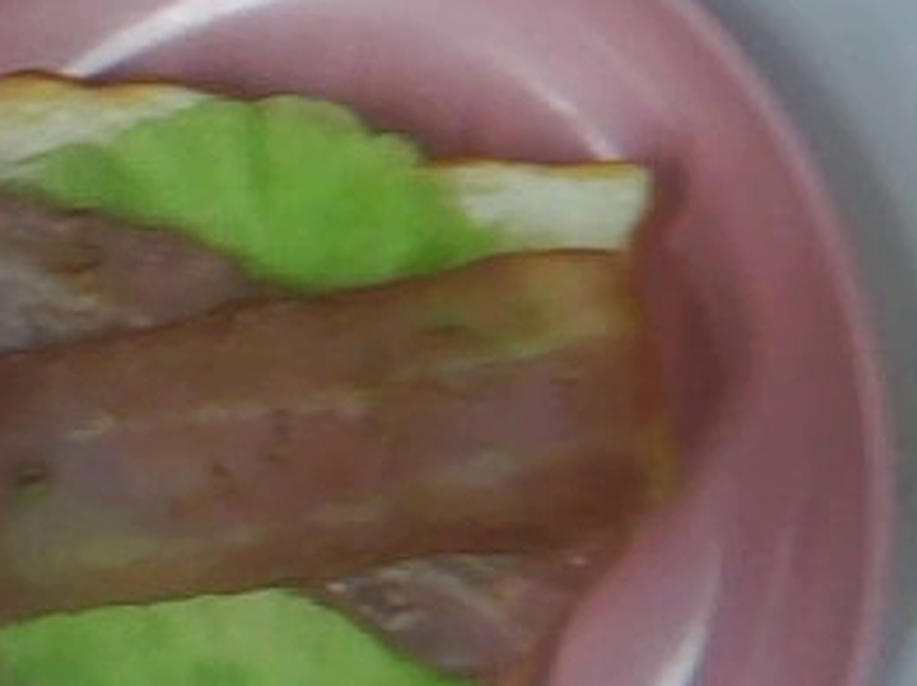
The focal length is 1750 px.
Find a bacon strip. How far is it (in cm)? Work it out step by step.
Position in the image: (264, 442)
Edges: (248, 304), (288, 581)
Size in the image = √((288 - 248)² + (581 - 304)²) = 280 px
True size ≈ 4.3 cm
Distance = focal length · true size / size in the image = 1750 · 4.3 / 280 = 26.9 cm
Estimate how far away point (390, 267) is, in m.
0.277
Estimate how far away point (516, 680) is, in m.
0.267
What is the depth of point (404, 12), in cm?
29.3
